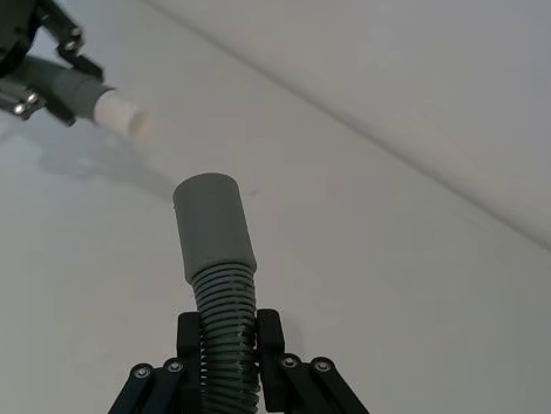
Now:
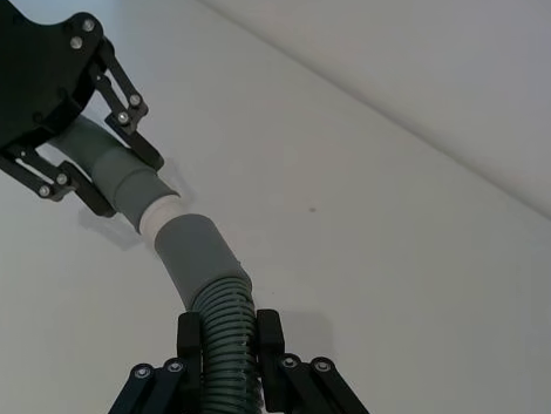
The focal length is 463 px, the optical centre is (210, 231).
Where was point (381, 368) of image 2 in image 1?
[301, 338]
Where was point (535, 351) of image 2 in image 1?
[431, 309]
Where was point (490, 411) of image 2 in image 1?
[396, 364]
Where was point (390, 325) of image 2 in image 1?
[308, 300]
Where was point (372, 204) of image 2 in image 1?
[288, 195]
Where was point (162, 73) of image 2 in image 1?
hidden
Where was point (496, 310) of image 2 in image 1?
[398, 278]
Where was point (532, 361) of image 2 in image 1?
[429, 319]
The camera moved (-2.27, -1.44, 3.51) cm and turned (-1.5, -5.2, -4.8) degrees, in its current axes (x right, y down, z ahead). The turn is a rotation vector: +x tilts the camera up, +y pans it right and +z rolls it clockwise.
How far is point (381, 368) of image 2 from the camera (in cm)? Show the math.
Same point in image 1: (301, 338)
Lens distortion: small
With the camera's turn undone = (301, 338) rotated by (1.5, 5.2, 4.8) degrees = (336, 337)
Parallax in x = 336 − 381 = -45 px
Pixels from centre = 336 − 210 = 126 px
Depth = (focal length × move right − pixels from centre × move ahead) / parallax = (463 × (-2.27) − 126 × 3.51) / (-45) = (-1051.01 − 442.26) / (-45) = -1493.27 / (-45) = 33.2 cm
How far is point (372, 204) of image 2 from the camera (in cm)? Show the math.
Same point in image 1: (288, 195)
Lens distortion: small
With the camera's turn undone = (288, 195) rotated by (1.5, 5.2, 4.8) degrees = (336, 191)
Parallax in x = 336 − 372 = -36 px
Pixels from centre = 336 − 210 = 126 px
Depth = (focal length × move right − pixels from centre × move ahead) / parallax = (463 × (-2.27) − 126 × 3.51) / (-36) = (-1051.01 − 442.26) / (-36) = -1493.27 / (-36) = 41.5 cm
